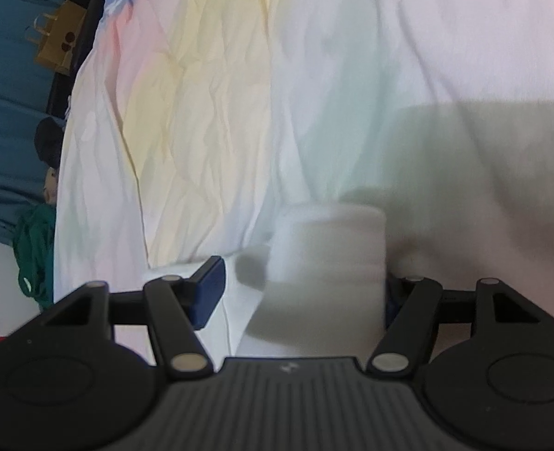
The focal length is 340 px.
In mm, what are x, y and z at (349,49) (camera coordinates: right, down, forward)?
(43, -103, 182)

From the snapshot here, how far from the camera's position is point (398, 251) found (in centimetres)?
16.1

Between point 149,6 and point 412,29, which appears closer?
point 412,29

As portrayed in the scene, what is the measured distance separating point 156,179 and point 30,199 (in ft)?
4.55

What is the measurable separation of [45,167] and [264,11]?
4.993 ft

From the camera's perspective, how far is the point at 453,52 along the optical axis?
14.1cm

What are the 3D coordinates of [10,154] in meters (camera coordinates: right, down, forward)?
(-1.211, -0.275, 1.192)

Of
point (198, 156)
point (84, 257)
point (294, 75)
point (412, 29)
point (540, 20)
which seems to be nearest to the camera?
point (540, 20)

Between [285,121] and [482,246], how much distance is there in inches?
5.44

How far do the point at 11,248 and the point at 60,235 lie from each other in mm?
1152

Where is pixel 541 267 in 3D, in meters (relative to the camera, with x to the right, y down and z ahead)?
(0.110, 0.021, 0.113)

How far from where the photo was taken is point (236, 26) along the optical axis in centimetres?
25.2

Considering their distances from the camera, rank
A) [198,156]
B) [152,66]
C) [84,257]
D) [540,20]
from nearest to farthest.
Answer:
[540,20] < [198,156] < [152,66] < [84,257]

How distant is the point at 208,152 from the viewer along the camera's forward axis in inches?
10.27

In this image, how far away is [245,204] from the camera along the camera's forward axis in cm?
23.0

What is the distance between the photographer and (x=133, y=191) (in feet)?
1.14

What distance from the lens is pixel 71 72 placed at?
84.2 centimetres

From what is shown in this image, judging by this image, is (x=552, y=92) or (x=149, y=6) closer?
(x=552, y=92)

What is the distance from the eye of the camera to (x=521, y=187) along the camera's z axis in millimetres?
121

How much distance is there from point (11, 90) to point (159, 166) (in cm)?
149.3

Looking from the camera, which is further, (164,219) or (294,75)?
(164,219)

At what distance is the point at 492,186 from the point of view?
130 mm

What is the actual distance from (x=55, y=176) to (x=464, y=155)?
1.48m
